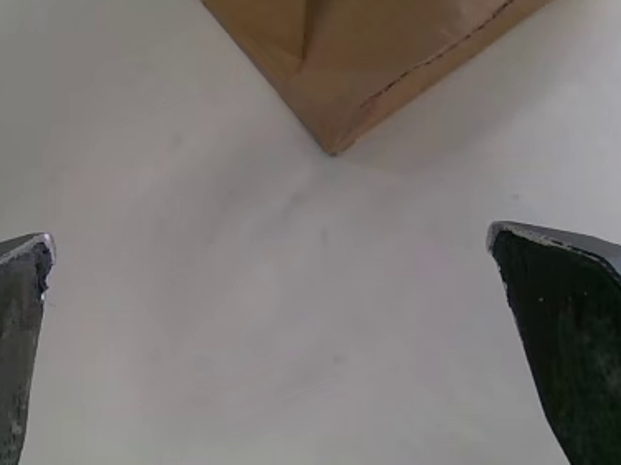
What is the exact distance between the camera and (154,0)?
18.0 centimetres

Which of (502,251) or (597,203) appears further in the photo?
(597,203)

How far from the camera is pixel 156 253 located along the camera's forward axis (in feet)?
0.513

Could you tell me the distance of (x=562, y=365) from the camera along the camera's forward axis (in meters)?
0.088

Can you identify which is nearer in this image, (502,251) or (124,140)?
(502,251)

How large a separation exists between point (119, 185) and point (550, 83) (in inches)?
4.29

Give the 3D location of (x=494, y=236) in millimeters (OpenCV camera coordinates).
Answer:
(30, 1, 112)

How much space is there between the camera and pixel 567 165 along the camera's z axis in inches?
6.03

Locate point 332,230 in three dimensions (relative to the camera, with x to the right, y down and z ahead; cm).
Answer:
(0.5, -0.1, 15.2)

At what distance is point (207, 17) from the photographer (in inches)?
6.90

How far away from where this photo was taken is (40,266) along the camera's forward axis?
9.3cm

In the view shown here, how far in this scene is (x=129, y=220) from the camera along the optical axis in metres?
0.160

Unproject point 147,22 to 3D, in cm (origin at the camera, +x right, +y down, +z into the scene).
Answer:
(-4.6, -6.0, 17.8)

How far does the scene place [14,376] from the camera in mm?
79

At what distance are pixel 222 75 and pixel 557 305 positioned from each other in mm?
110

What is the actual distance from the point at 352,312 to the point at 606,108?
3.01 inches

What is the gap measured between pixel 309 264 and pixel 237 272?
17 mm

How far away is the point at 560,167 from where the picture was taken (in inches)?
6.03

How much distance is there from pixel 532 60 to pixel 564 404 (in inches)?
3.96

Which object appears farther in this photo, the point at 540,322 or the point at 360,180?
the point at 360,180
